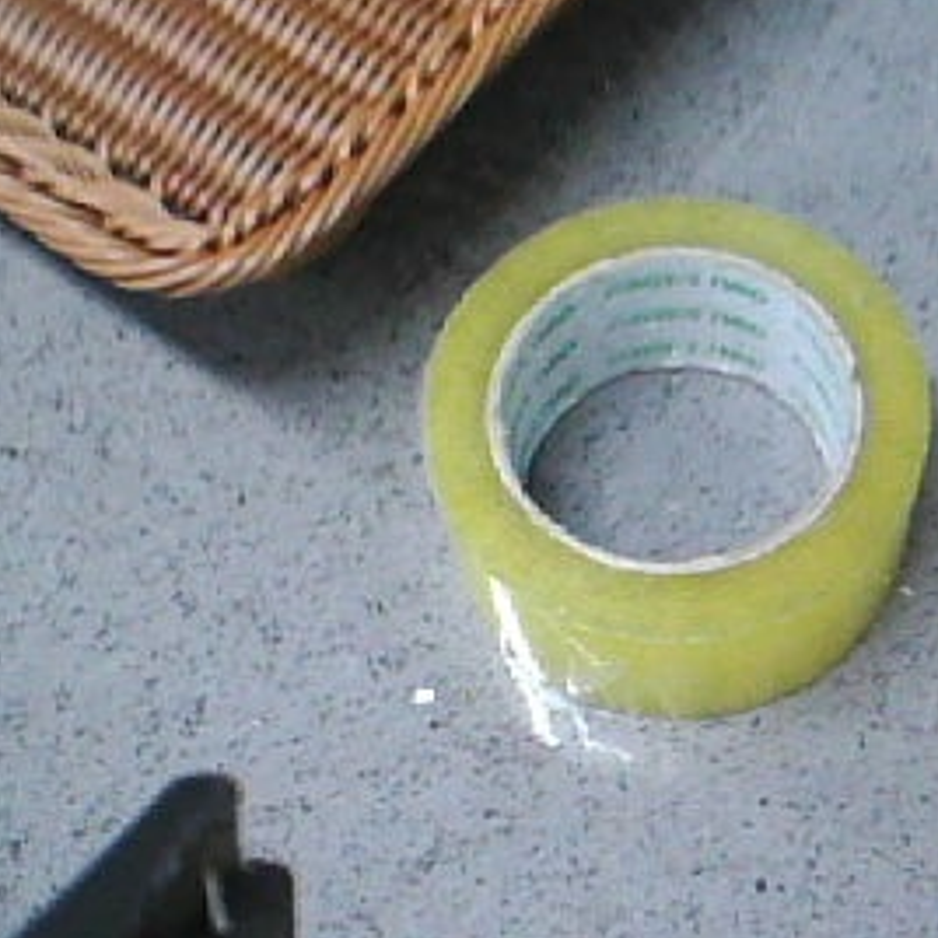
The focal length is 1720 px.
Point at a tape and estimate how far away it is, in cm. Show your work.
Position in the image: (663, 281)
Endpoints: (677, 201), (677, 715)
Size in pixels = 715 - 201 = 514 px
Physical size ~ 11.8 cm
Depth = focal length * physical size / size in pixels = 1720 * 11.8 / 514 = 39.5 cm
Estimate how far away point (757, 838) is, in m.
0.38
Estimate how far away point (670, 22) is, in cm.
48.9
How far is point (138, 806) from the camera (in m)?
0.39
